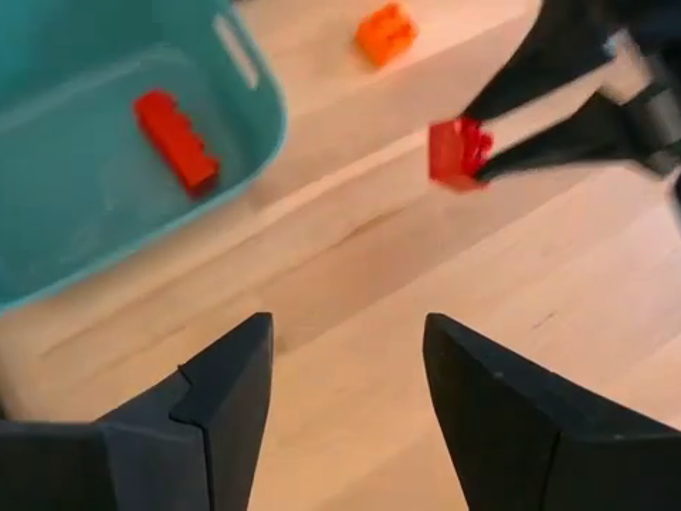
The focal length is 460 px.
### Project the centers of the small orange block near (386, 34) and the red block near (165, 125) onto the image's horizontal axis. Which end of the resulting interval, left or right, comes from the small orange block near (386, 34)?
right

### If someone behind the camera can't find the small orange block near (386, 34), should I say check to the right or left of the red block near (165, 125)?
right

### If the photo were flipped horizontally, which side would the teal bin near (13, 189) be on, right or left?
right

